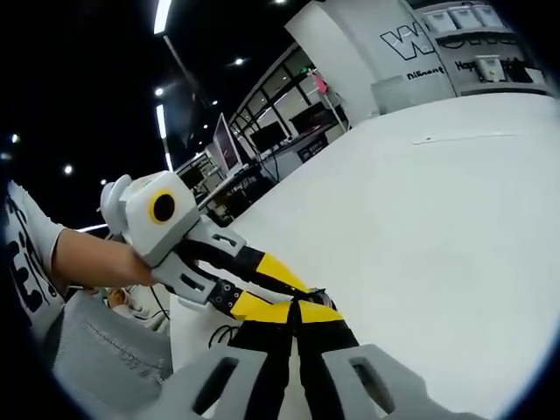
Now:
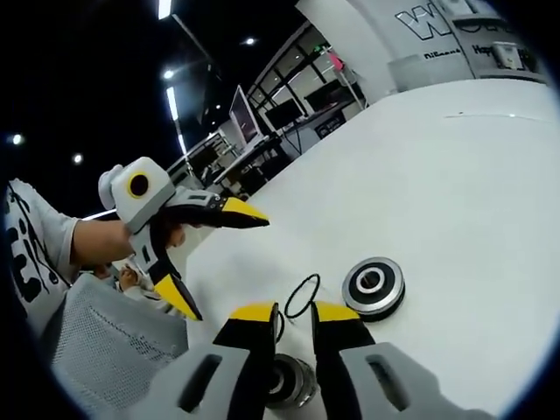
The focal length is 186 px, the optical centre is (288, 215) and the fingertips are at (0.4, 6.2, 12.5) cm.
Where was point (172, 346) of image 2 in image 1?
[161, 359]
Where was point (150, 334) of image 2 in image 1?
[139, 349]
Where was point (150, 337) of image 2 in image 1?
[140, 351]
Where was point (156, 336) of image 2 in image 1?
[145, 351]
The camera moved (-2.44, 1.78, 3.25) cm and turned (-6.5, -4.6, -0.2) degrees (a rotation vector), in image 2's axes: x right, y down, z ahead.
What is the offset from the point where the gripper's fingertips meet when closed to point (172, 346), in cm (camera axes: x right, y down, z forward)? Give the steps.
Match in image 1: (161, 359)
Lens distortion: too large to triangulate
Depth by eye: about 16.2 cm
Right of the camera: about -15.2 cm
Down from the camera: about 17.2 cm
Offset = (right, down, depth) - fingertips = (-15.2, 17.2, 16.2) - (0.4, 6.2, 12.5) = (-15.6, 11.0, 3.7) cm
If I closed now, would that point be between the fingertips? no
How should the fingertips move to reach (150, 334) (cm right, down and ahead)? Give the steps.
Match in image 1: (139, 349)
Lens distortion: too large to triangulate
Depth by eye: about 15.3 cm
Right of the camera: about -18.2 cm
Down from the camera: about 15.7 cm
Offset = (right, down, depth) - fingertips = (-18.2, 15.7, 15.3) - (0.4, 6.2, 12.5) = (-18.6, 9.5, 2.8) cm
If I closed now, would that point be between the fingertips? no
